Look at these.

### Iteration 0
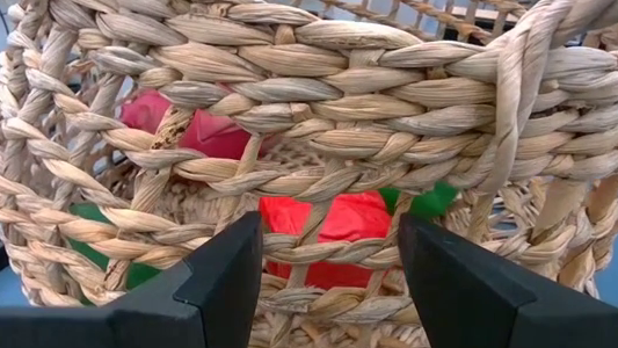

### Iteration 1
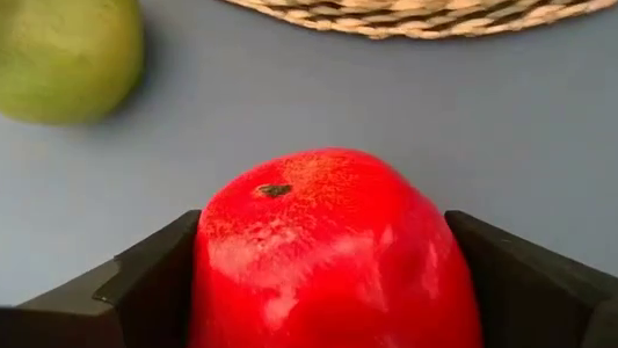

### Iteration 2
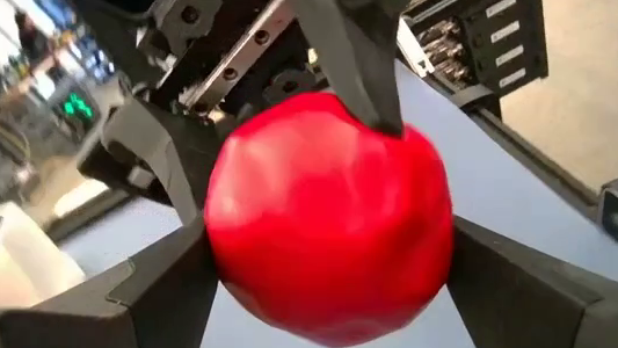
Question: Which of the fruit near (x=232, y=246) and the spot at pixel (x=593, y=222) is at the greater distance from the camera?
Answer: The farther one is the spot at pixel (x=593, y=222).

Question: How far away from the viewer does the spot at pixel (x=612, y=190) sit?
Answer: It's 22.0 centimetres away.

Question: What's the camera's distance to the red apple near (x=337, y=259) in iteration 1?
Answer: That's 7.2 centimetres.

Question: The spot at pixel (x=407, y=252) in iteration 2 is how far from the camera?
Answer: It's roughly 8.3 centimetres from the lens.

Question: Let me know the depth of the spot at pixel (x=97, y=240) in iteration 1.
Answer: 17.0 centimetres from the camera.

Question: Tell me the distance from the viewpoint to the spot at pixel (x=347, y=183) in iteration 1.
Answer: The camera is 8.4 centimetres from the spot at pixel (x=347, y=183) in iteration 1.

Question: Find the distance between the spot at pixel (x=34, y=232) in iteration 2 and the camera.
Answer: About 46.6 centimetres from the camera.

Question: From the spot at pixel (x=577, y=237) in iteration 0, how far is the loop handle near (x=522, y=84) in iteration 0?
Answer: Somewhere around 6.5 centimetres.

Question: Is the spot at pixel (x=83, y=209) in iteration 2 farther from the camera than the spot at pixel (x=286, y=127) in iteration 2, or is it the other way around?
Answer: It would be the spot at pixel (x=83, y=209) in iteration 2.

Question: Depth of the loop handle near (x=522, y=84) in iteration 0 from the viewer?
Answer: The loop handle near (x=522, y=84) in iteration 0 sits about 9.0 centimetres away.

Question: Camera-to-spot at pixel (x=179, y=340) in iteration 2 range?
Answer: It's 7.7 centimetres away.

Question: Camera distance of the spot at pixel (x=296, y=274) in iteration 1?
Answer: 7.1 centimetres or so.

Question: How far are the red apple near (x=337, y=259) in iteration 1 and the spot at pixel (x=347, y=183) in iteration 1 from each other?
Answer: Around 1.9 centimetres.

